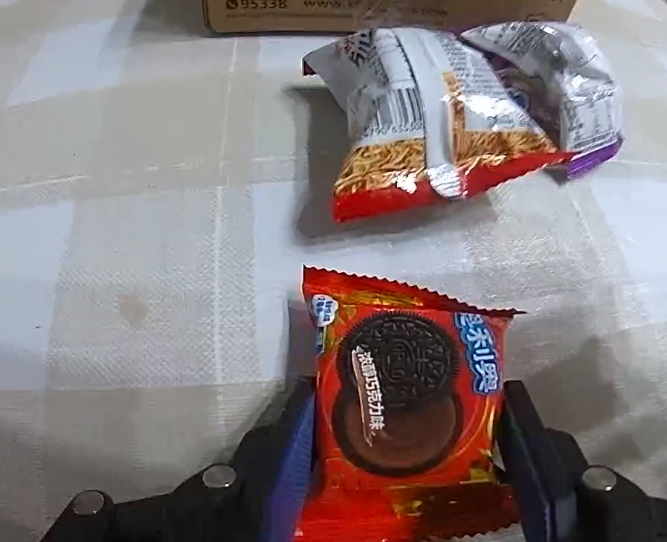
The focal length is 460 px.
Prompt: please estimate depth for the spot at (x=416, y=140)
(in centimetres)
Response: Close to 16.3 cm.

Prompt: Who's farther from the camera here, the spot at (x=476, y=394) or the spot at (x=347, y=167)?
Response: The more distant is the spot at (x=347, y=167).

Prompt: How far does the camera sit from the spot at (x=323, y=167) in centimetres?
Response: Its depth is about 20.6 cm.

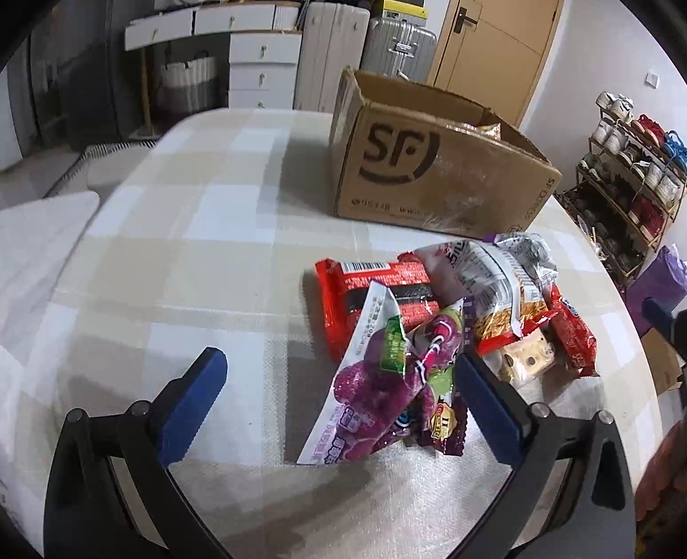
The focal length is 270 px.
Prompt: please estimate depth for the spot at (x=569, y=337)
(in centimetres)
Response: Close to 16.2 cm.

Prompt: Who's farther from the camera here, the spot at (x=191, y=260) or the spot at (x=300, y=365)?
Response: The more distant is the spot at (x=191, y=260).

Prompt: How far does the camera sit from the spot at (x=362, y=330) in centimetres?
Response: Its depth is about 12.7 cm.

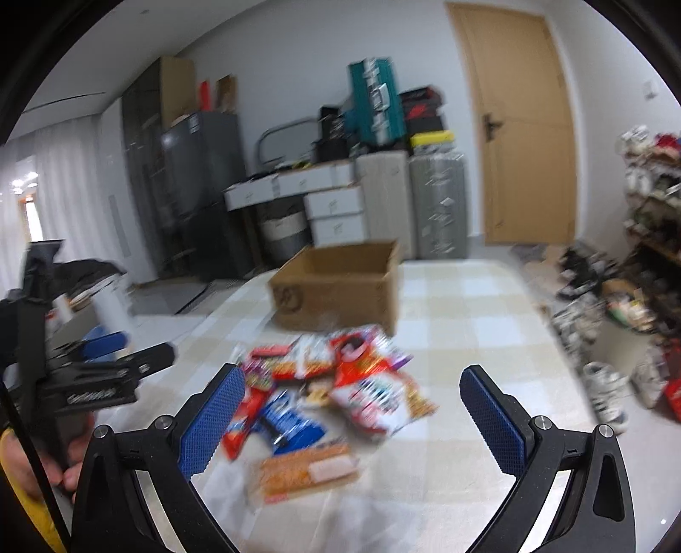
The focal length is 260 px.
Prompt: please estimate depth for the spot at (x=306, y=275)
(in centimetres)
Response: Close to 54.3 cm.

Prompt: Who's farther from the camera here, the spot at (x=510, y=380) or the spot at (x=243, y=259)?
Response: The more distant is the spot at (x=243, y=259).

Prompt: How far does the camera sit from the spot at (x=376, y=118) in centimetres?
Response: Its depth is about 134.3 cm.

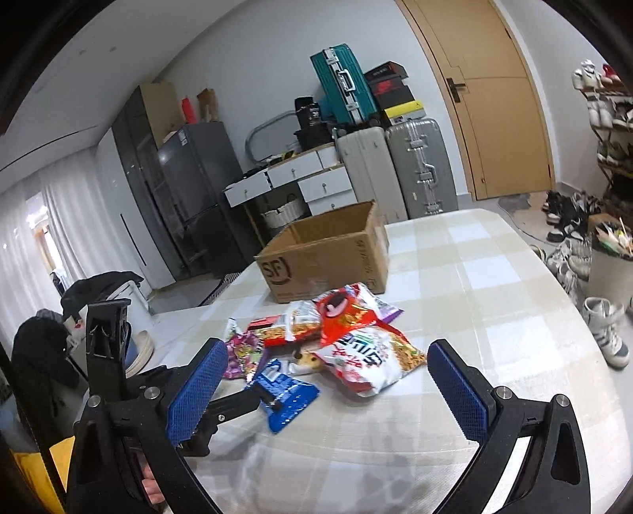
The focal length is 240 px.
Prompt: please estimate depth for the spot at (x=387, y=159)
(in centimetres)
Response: Close to 140.4 cm.

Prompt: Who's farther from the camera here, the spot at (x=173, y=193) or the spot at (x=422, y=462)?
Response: The more distant is the spot at (x=173, y=193).

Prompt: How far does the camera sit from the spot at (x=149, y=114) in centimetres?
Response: Its depth is about 160.6 cm.

